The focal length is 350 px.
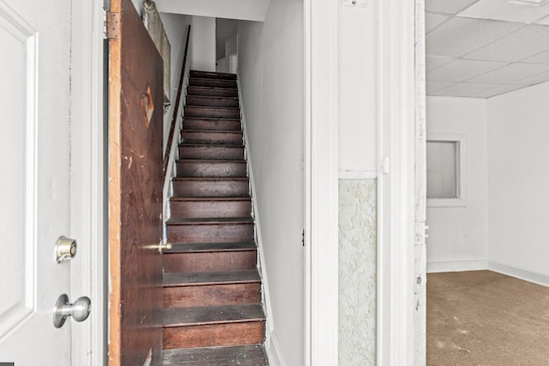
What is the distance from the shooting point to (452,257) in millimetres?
4811

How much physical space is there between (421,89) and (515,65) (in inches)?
115

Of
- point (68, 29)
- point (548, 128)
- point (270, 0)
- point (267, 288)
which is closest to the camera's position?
point (68, 29)

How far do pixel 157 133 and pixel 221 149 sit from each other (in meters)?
2.03

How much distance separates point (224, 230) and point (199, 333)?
0.95 meters

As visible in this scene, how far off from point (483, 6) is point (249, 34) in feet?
7.93

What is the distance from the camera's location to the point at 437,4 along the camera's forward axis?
2214mm

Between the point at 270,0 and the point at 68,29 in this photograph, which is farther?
the point at 270,0

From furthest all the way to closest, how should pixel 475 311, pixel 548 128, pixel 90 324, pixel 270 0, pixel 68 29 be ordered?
1. pixel 548 128
2. pixel 475 311
3. pixel 270 0
4. pixel 90 324
5. pixel 68 29

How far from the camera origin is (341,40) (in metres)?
1.40

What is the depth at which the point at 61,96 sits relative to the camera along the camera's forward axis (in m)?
0.94

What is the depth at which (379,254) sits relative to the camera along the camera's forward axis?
4.67ft

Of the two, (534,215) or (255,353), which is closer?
(255,353)

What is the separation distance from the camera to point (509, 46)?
295 cm

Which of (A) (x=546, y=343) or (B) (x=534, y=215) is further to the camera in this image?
(B) (x=534, y=215)

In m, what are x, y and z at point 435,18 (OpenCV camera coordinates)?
(1.13, -1.16, 2.44)

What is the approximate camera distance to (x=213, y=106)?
15.5 feet

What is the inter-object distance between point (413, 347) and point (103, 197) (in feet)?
4.36

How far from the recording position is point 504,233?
4.64 meters

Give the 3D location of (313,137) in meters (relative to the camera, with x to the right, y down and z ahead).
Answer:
(0.16, -0.18, 1.38)

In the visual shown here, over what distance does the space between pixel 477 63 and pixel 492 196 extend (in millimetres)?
2154

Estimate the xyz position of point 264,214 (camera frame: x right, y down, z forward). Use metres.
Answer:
(-0.08, 0.25, 2.82)

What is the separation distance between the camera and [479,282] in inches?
169
